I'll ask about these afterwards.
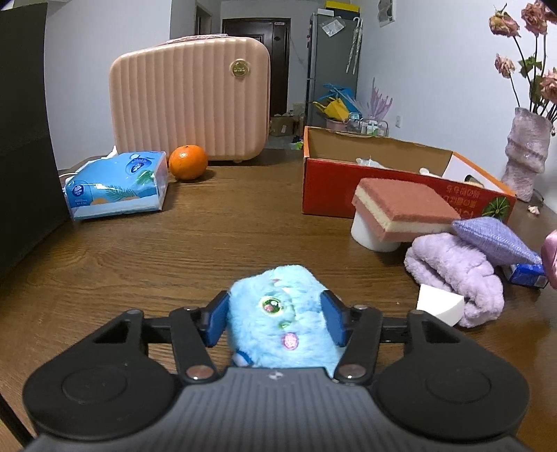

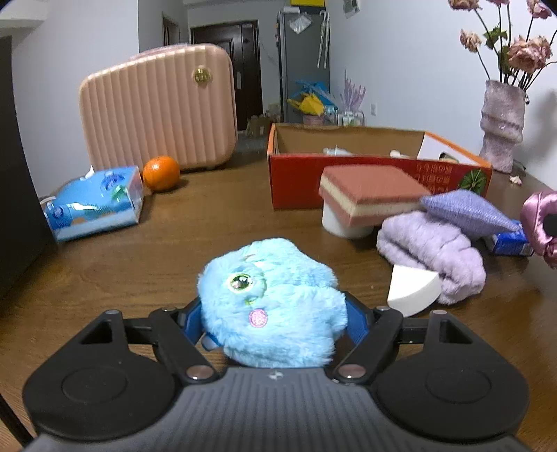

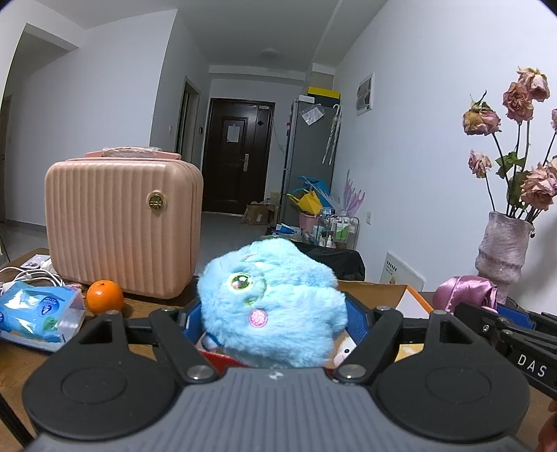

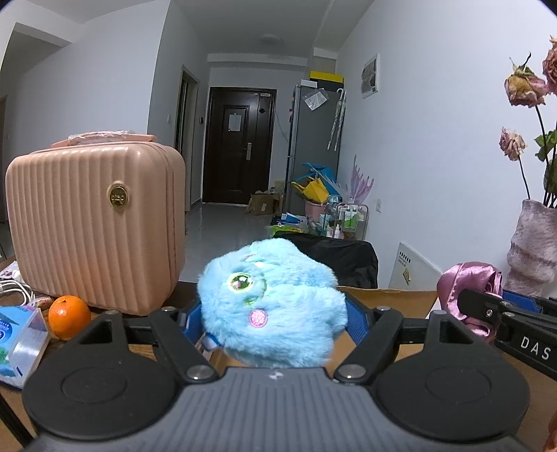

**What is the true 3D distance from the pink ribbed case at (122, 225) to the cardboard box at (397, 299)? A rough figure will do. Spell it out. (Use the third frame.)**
four hundred ninety-four millimetres

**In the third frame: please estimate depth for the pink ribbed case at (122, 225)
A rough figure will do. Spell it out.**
three hundred fifty-eight millimetres

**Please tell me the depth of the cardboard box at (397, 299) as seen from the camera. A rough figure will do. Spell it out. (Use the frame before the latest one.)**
four hundred thirty-nine millimetres

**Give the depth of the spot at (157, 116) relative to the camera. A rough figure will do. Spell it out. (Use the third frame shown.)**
two thousand three hundred nine millimetres

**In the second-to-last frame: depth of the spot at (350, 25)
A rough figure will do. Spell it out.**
one thousand nine hundred one millimetres

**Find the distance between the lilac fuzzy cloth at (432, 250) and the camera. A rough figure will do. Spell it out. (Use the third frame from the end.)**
one hundred seventy-four millimetres

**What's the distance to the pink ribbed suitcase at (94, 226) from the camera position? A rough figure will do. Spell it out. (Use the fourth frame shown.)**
two hundred sixty-two millimetres

